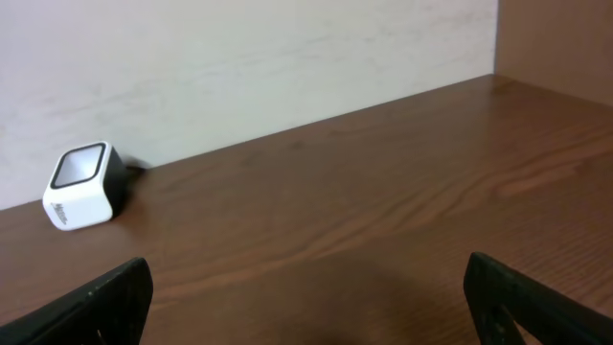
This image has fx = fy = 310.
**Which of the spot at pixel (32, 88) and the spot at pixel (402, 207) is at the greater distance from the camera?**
The spot at pixel (32, 88) is deeper.

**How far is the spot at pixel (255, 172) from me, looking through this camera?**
Somewhere near 494 mm.

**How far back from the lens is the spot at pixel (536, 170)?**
Roughly 363 mm.

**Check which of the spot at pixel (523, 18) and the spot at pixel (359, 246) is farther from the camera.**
The spot at pixel (523, 18) is more distant.

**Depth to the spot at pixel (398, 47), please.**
The camera is 579 mm from the spot at pixel (398, 47).

